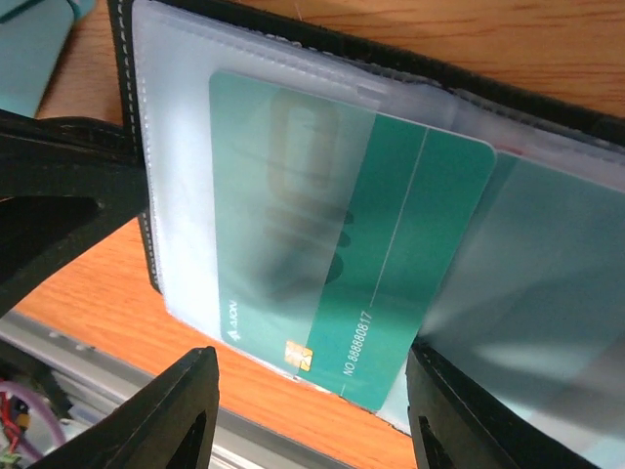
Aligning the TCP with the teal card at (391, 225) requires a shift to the right.
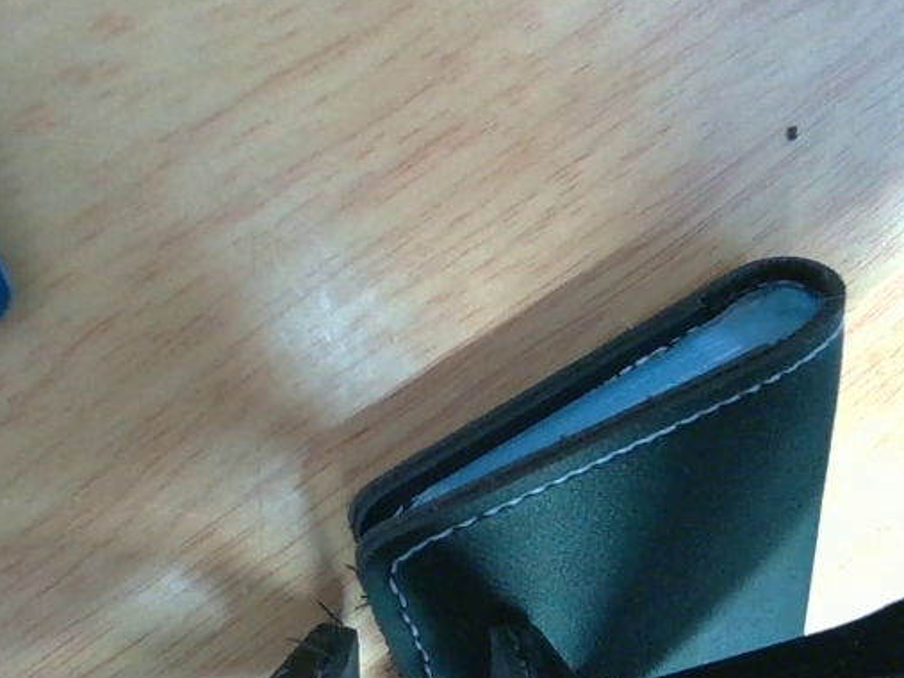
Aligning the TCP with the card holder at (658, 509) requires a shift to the right.
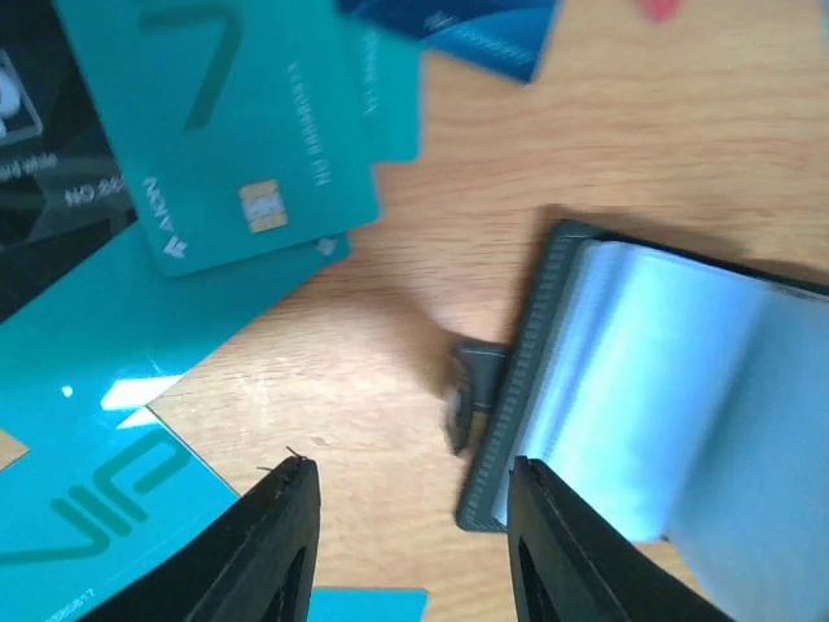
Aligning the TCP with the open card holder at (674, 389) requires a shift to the right.
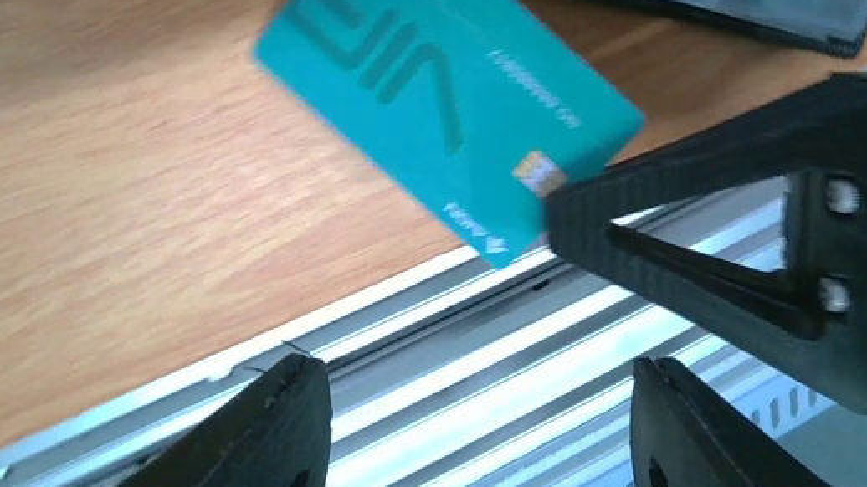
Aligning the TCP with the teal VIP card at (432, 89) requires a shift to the left.
